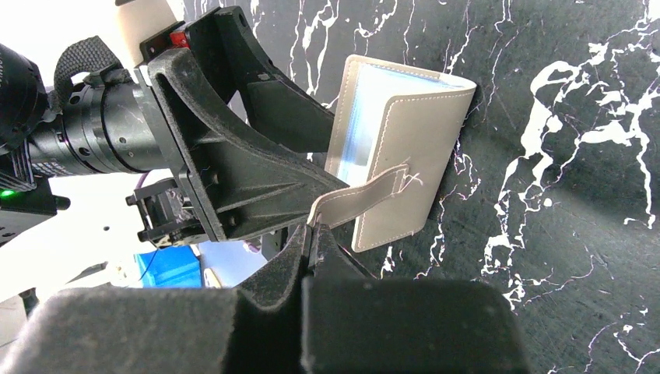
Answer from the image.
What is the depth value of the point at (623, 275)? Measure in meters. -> 0.169 meters
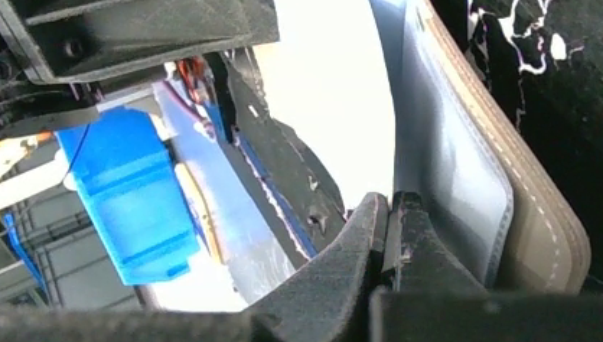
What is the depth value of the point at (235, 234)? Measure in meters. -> 0.643 meters
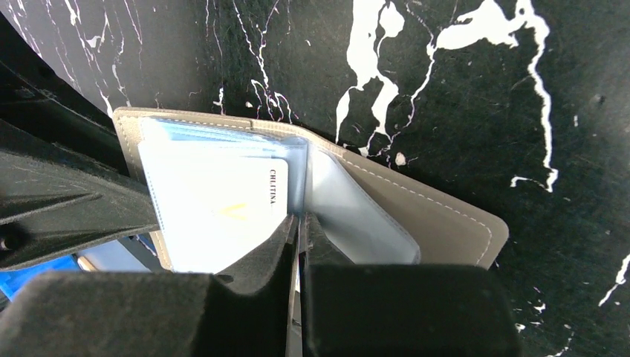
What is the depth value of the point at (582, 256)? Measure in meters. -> 0.090 meters
